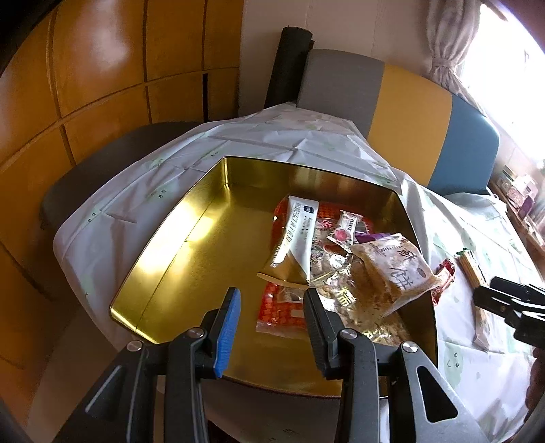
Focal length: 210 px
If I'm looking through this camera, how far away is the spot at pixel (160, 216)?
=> 0.264 meters.
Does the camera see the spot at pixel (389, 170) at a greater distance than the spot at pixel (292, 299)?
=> Yes.
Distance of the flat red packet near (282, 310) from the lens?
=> 0.178 meters.
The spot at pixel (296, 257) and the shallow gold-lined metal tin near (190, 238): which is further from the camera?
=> The shallow gold-lined metal tin near (190, 238).
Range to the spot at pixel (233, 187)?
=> 0.325 meters.
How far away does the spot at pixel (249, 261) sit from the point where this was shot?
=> 0.232 meters.
